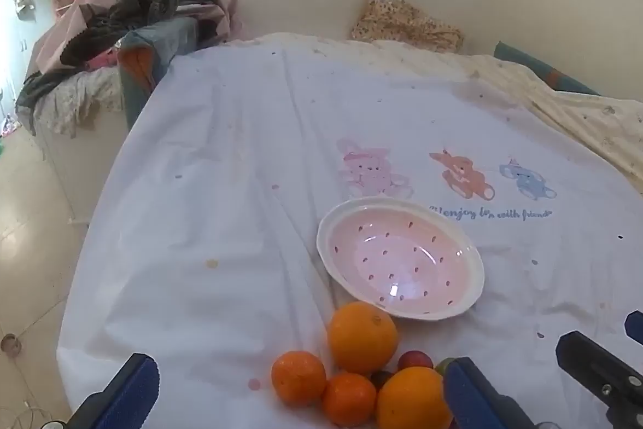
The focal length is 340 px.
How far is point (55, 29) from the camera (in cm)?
55.0
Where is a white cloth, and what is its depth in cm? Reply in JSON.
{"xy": [199, 270], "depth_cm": 31.4}
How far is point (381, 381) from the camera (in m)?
0.262
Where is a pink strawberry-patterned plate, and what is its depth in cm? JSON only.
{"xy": [405, 260], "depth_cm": 39.1}
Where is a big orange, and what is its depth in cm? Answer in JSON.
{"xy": [363, 336], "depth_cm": 25.8}
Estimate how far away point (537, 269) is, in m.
0.379
